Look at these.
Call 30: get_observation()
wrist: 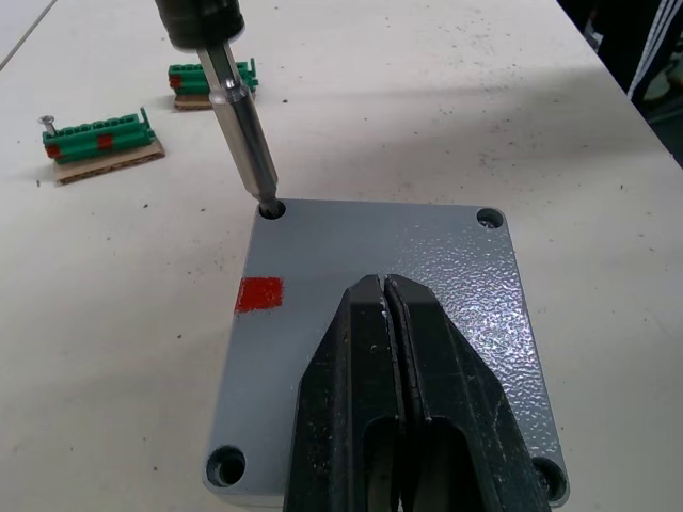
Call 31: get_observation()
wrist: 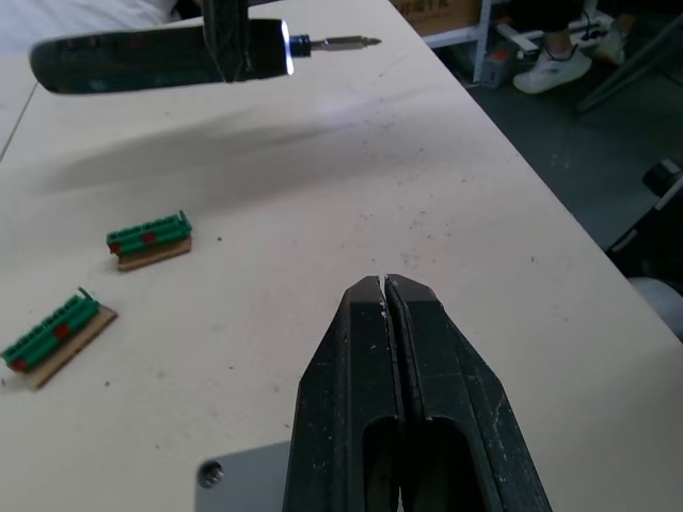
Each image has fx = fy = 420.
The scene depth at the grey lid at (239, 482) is 11.6 centimetres.
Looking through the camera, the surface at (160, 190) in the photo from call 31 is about 29.2 centimetres away.
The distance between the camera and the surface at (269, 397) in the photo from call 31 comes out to 18.9 centimetres.
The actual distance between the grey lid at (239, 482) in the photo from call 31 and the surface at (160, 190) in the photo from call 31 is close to 23.0 centimetres.
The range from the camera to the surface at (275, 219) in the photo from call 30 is 11.4 centimetres.
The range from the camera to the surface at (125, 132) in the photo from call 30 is 20.3 centimetres.
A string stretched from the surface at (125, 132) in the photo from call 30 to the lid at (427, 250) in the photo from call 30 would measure 16.9 centimetres.
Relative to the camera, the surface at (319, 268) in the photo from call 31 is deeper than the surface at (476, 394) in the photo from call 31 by 17.1 centimetres.
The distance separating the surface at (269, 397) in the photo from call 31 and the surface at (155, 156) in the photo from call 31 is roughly 22.0 centimetres.
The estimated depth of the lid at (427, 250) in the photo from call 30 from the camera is 11.2 centimetres.
